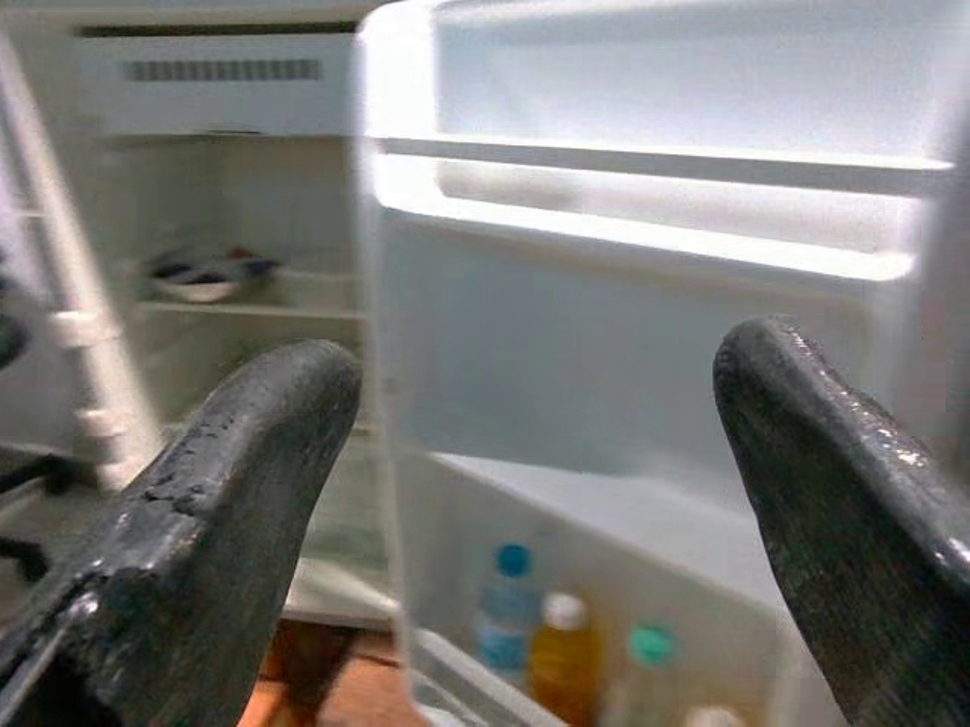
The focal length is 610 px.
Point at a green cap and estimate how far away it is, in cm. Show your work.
Pixel: (647, 647)
Endpoints: (629, 645), (672, 645)
Size in the image = 672 − 629 = 43 px
Physical size ≈ 3.3 cm
Distance = focal length × physical size ÷ size in the image = 610 × 3.3 ÷ 43 = 46.8 cm
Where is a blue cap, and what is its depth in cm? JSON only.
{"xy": [514, 561], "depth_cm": 55.5}
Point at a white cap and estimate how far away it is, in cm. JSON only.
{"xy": [564, 611], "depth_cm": 52.0}
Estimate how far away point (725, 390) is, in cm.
9.8
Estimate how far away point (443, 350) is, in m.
0.532
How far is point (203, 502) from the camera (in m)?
0.061
